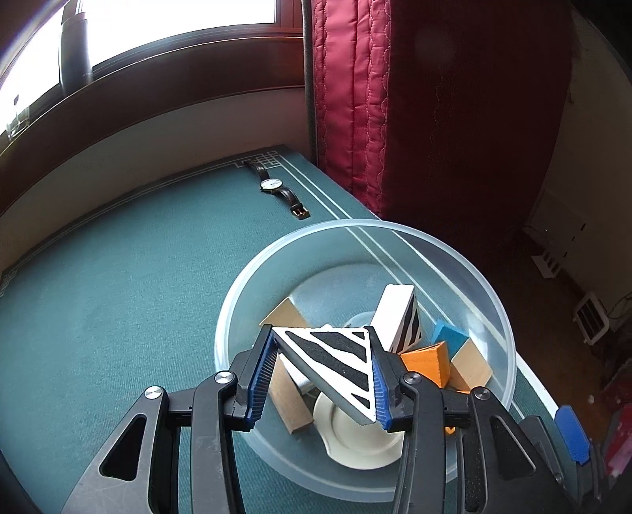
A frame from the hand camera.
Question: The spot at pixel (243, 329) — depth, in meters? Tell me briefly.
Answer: The depth of the spot at pixel (243, 329) is 0.167 meters.

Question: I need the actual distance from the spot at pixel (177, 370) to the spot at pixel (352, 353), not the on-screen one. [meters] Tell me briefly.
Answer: From the spot at pixel (177, 370) to the spot at pixel (352, 353) it is 0.148 meters.

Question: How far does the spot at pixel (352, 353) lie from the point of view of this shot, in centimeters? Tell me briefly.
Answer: From the viewpoint of this photo, the spot at pixel (352, 353) is 9.4 centimeters away.

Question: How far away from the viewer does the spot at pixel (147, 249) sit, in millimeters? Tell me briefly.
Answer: The spot at pixel (147, 249) is at a depth of 246 millimeters.

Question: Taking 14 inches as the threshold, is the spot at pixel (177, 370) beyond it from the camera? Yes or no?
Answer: no

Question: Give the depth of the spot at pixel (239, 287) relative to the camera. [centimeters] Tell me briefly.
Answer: The range from the camera to the spot at pixel (239, 287) is 17.6 centimeters.

